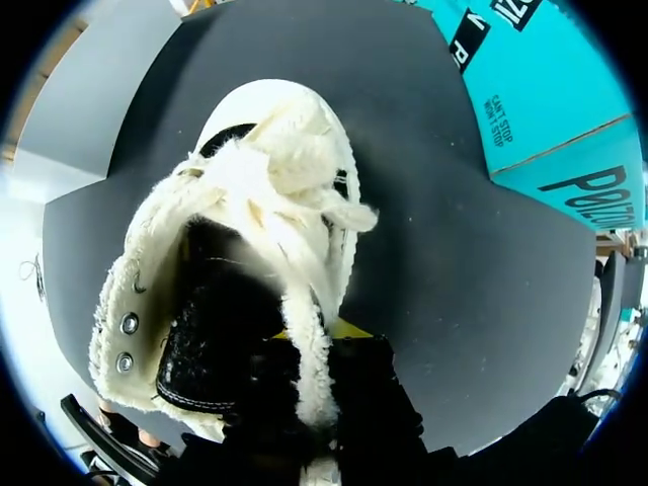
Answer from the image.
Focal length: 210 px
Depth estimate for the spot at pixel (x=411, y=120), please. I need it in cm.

About 14.0 cm

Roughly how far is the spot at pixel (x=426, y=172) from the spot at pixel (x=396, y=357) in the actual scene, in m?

About 0.139 m

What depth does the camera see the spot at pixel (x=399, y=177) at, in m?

About 0.139 m

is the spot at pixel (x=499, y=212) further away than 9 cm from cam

Yes

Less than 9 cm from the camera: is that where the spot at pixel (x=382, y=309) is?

No

